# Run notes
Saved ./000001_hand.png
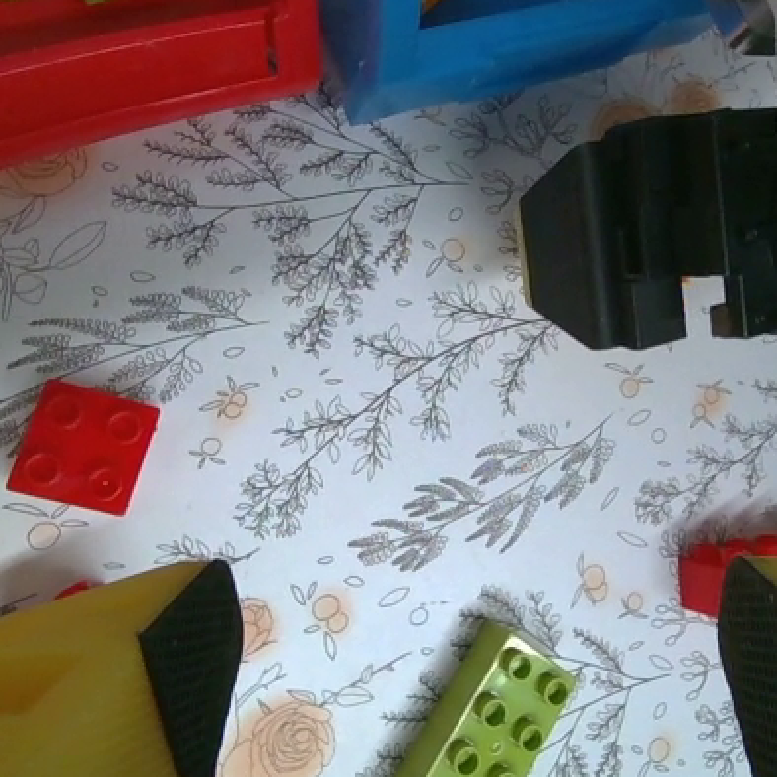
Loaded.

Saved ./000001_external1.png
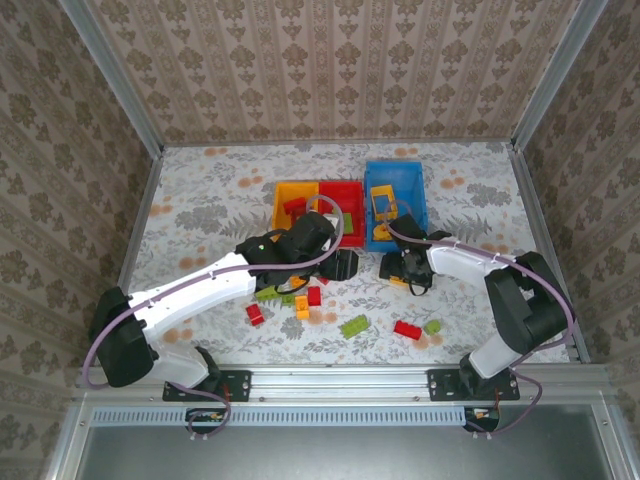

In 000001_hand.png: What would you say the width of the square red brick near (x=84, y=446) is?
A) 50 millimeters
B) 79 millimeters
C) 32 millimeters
C) 32 millimeters
